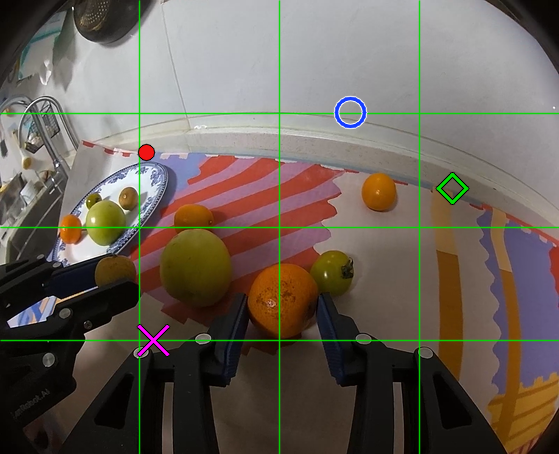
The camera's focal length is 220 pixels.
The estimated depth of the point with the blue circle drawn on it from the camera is 17.6cm.
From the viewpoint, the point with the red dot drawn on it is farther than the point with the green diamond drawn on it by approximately 12.2cm.
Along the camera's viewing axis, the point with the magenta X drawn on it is 12.4cm out.
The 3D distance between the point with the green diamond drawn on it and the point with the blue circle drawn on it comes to 13.2cm.
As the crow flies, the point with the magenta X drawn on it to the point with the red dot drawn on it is 31.1cm.
